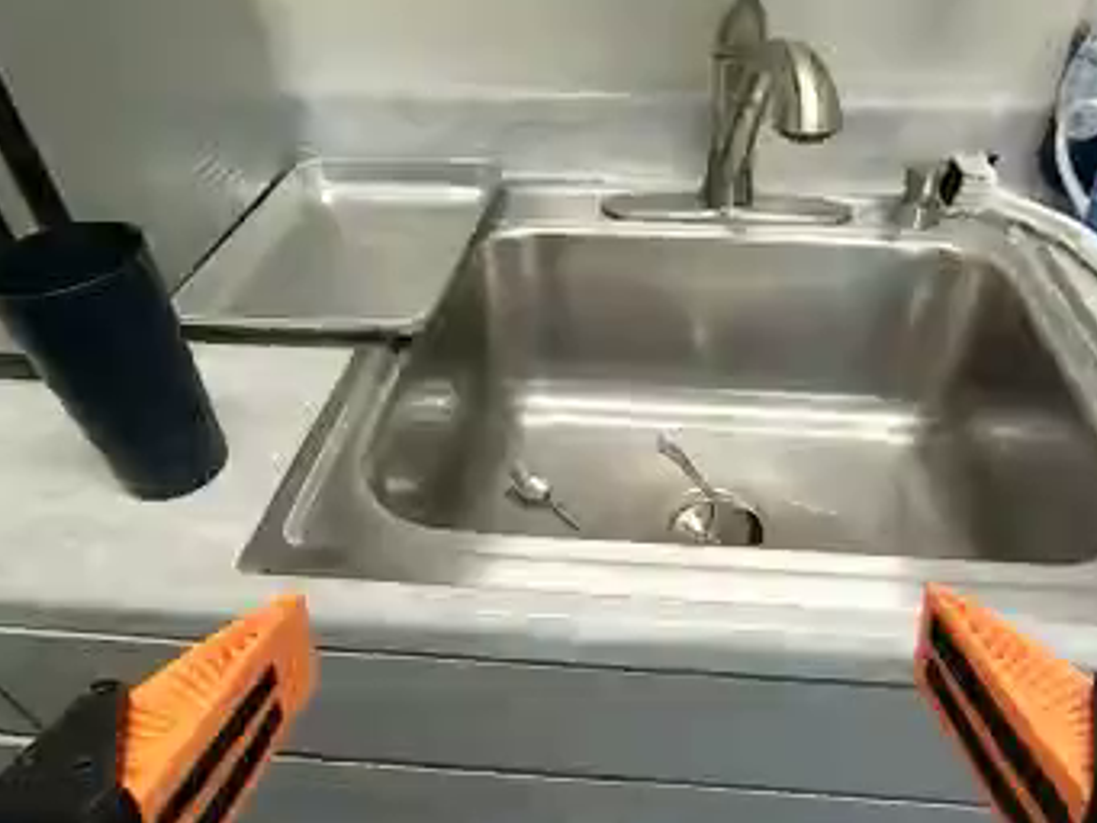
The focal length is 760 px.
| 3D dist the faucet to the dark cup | 50.9 cm |
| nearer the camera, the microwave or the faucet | The microwave |
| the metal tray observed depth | 72.0 cm |
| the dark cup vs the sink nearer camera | The dark cup |
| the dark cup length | 17.3 cm |
